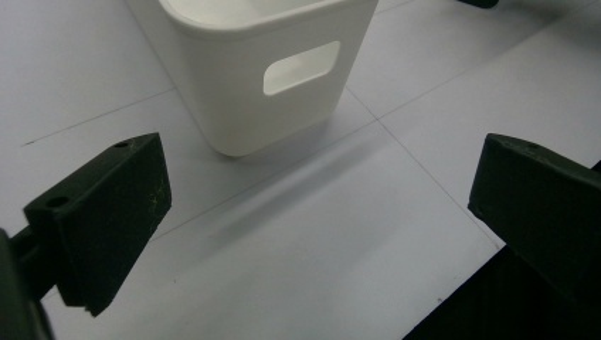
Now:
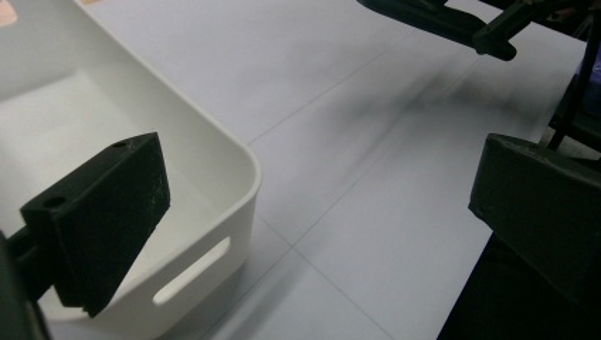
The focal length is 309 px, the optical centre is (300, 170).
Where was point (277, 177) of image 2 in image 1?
[369, 58]
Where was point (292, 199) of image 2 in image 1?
[383, 79]
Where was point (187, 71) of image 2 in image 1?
out of view
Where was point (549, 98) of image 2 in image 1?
out of view
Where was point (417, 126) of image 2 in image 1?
[533, 41]
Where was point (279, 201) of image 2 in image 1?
[370, 79]
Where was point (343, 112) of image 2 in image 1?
[449, 14]
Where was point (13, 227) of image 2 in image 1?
[126, 50]
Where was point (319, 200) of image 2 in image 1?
[411, 86]
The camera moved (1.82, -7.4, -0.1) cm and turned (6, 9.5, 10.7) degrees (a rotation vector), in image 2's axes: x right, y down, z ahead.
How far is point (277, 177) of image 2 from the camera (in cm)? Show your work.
Same point in image 1: (369, 58)
Lens distortion: small
Without the rotation = (369, 58) rotated by (-6, -9.5, -10.7) degrees = (298, 89)
Shift in y = 89 - 177 = -88 px
Pixels from centre = 89 - 170 = -81 px
Depth = (focal length · move down - pixels from centre · move ahead) / shift = (309 · (-7.4) - (-81) · (-0.1)) / (-88) = (-2286.6 - 8.1) / (-88) = -2294.7 / (-88) = 26.1 cm
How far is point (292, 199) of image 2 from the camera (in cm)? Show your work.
Same point in image 1: (383, 79)
Lens distortion: small
Without the rotation = (383, 79) rotated by (-6, -9.5, -10.7) degrees = (314, 107)
Shift in y = 107 - 199 = -92 px
Pixels from centre = 107 - 170 = -63 px
Depth = (focal length · move down - pixels from centre · move ahead) / shift = (309 · (-7.4) - (-63) · (-0.1)) / (-92) = (-2286.6 - 6.3) / (-92) = -2292.9 / (-92) = 24.9 cm
